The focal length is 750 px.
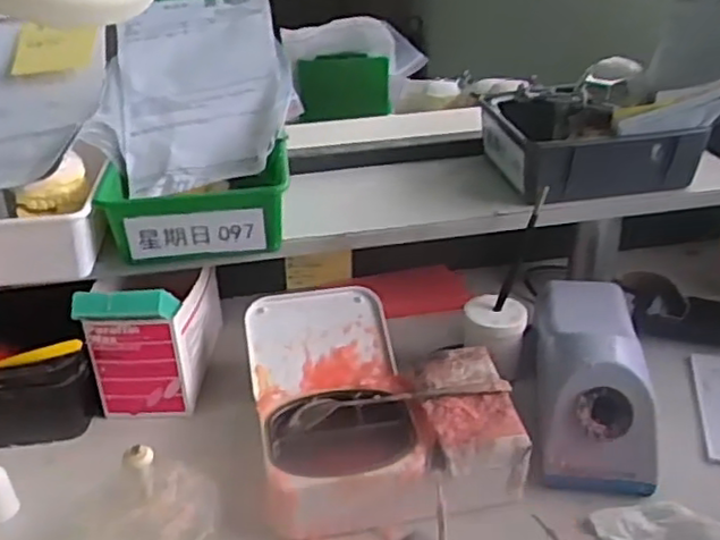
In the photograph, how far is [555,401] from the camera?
567 millimetres

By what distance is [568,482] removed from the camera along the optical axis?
1.843 feet

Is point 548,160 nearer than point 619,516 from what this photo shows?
No

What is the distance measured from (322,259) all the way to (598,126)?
1.058 ft

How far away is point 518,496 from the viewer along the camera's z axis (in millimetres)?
554

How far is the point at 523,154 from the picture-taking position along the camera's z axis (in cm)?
68.6

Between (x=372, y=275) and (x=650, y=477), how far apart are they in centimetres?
38.5

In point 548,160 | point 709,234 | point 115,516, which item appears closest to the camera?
point 115,516

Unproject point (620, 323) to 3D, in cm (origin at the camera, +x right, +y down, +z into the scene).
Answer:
(21.6, 4.5, 62.5)

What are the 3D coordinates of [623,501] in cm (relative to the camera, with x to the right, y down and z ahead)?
(19.4, 17.1, 55.5)

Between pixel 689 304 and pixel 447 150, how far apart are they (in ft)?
0.91

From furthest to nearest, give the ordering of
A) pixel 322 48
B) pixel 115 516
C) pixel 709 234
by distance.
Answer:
pixel 322 48 → pixel 709 234 → pixel 115 516

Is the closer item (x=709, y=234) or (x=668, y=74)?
(x=668, y=74)

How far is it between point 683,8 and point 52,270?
59.4 centimetres

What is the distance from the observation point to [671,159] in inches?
25.88

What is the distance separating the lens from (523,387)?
26.81 inches

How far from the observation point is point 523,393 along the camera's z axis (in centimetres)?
68.1

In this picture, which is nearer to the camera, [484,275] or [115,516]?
[115,516]

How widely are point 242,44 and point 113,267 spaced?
0.23 metres

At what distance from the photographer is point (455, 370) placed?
0.59 m

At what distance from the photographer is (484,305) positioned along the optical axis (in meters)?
0.68

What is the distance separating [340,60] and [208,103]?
34.8cm

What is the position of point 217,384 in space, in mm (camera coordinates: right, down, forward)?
(-136, 108, 711)
